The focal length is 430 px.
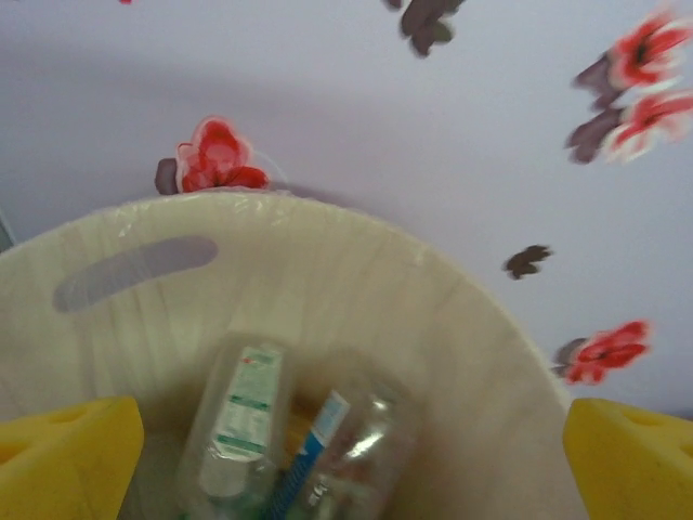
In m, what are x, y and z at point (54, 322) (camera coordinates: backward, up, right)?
(-0.213, -0.032, -0.147)

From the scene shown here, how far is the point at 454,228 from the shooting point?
1.130 ft

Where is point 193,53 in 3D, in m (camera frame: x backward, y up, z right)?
(-0.262, 0.128, -0.095)

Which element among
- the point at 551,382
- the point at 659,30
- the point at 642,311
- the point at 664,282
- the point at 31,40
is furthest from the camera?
the point at 642,311

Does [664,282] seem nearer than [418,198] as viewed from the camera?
No

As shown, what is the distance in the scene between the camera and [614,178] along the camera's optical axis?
12.04 inches

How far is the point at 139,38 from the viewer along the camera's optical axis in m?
0.257

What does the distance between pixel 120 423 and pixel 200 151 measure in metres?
0.255

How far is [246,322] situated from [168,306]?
5.6 centimetres

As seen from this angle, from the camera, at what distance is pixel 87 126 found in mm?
299

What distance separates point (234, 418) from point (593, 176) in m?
0.294

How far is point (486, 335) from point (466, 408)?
0.151 feet

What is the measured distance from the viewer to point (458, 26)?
0.244 metres

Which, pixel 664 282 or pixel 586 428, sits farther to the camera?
pixel 664 282

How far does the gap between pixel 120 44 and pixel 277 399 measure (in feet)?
0.795

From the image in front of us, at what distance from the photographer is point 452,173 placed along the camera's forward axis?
1.020 feet

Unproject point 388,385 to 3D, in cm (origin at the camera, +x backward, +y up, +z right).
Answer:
(-28.2, -8.3, 2.8)

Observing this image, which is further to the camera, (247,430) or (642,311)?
(642,311)

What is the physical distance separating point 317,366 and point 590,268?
0.816 ft

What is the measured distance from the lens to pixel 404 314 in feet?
0.840

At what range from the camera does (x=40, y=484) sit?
6.6 cm

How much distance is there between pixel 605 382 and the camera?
484 millimetres

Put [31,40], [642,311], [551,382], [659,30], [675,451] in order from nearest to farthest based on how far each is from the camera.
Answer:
1. [675,451]
2. [551,382]
3. [659,30]
4. [31,40]
5. [642,311]
